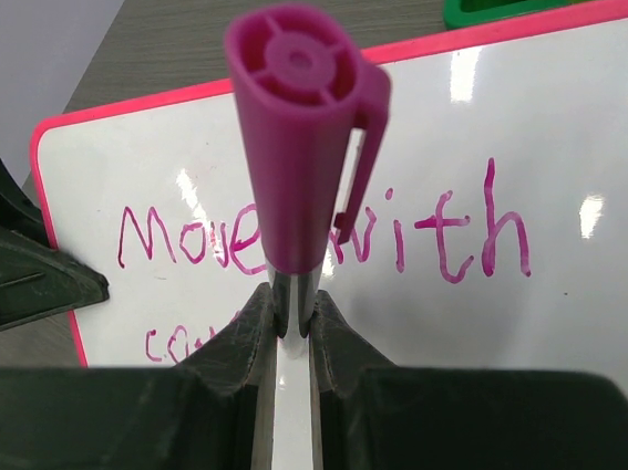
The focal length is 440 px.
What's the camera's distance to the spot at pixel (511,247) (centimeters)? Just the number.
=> 13.9
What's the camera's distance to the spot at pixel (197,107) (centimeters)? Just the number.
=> 18.1
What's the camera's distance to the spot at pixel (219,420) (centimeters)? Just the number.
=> 4.7
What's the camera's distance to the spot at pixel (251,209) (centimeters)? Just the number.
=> 18.2
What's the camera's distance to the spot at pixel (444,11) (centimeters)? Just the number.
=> 29.8
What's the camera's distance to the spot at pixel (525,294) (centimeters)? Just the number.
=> 14.0
